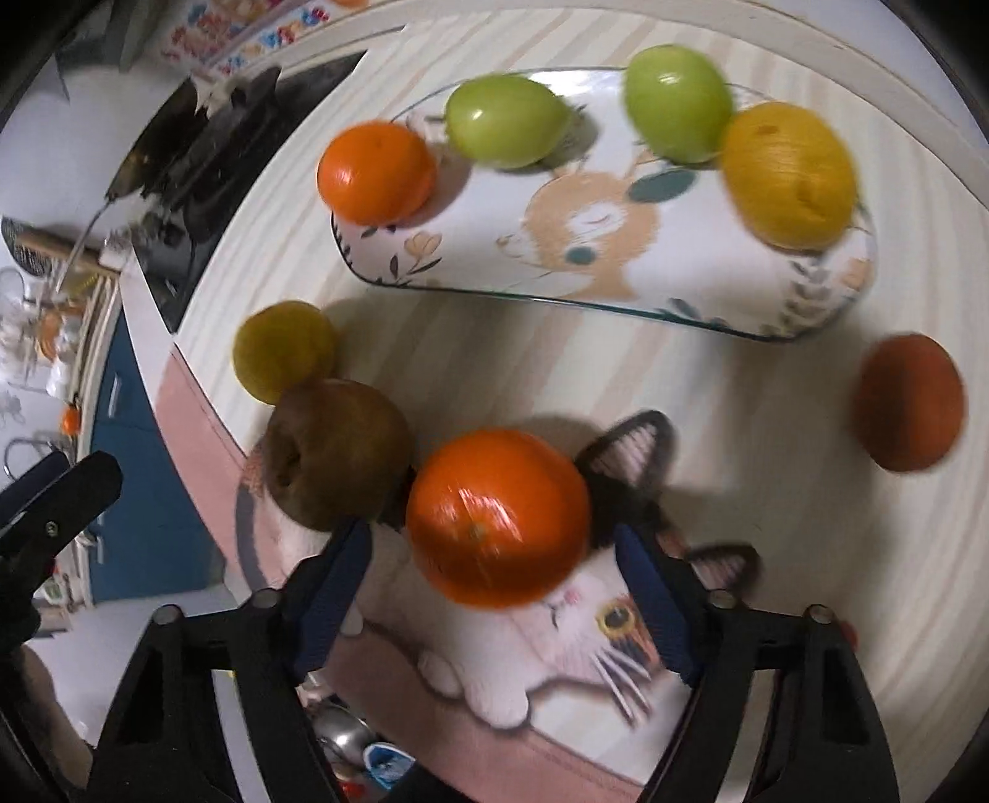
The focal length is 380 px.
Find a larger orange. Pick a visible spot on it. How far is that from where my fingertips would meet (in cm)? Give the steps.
Where the fingertips would meet: pixel (494, 525), depth ≈ 12.9 cm
Larger orange: pixel (499, 508), depth ≈ 10.8 cm
Forward = object depth - fingertip depth = 10.8 - 12.9 = -2.1 cm
Right of the fingertips ≈ 0.1 cm
Down from the fingertips ≈ -1.1 cm
Straight-line distance = √(forward² + right² + down²) = √((-2.1)² + 0.1² + (-1.1)²) = 2.4 cm
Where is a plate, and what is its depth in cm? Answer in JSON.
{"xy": [606, 224], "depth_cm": 14.9}
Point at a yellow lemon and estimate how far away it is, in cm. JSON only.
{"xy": [286, 344], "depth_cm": 15.9}
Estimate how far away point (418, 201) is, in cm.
16.6
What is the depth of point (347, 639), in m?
0.177
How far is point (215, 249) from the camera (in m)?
0.294
